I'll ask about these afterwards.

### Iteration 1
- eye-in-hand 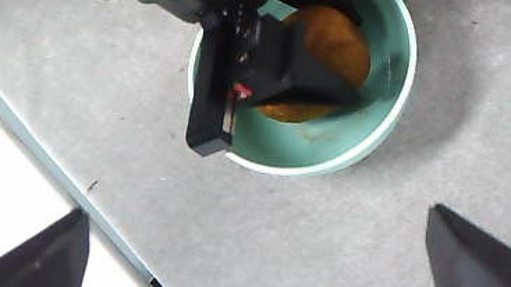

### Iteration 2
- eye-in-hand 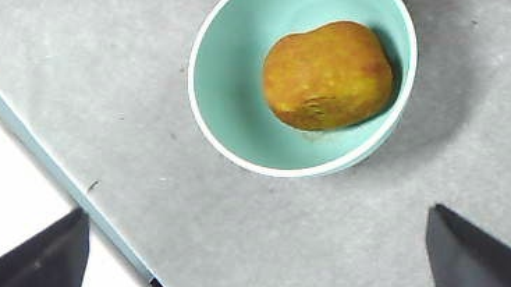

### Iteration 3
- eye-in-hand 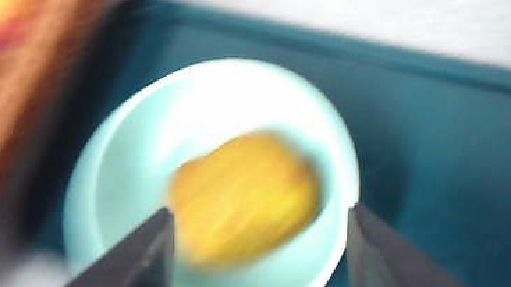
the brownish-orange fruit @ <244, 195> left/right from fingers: left by 0.6 cm
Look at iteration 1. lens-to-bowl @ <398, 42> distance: 31.6 cm
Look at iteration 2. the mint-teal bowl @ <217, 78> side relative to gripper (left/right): left
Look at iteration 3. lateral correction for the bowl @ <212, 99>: left by 2.2 cm
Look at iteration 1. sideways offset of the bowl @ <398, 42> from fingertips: right by 7.1 cm
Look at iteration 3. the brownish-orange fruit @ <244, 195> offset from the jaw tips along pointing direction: 12.7 cm
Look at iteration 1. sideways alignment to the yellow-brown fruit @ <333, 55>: right by 3.7 cm
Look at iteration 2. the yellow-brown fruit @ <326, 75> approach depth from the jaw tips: 18.9 cm
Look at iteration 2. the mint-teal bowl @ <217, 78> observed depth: 34.3 cm
